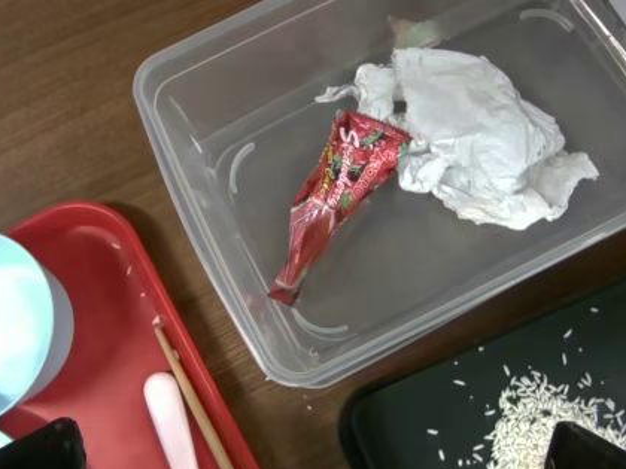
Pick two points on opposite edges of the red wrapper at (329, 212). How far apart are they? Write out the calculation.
True size ≈ 13.3 cm
Edges: (283, 302), (377, 121)
Size in the image = sqrt((377 - 283)^2 + (302 - 121)^2) = 204 px
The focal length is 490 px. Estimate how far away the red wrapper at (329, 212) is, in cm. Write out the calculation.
Depth = focal length * true size / size in the image = 490 * 13.3 / 204 = 31.9 cm
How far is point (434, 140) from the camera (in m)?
0.30
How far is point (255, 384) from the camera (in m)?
0.32
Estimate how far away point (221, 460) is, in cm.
30.0
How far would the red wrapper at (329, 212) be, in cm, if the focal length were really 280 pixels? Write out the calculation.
Depth = focal length * true size / size in the image = 280 * 13.3 / 204 = 18.3 cm
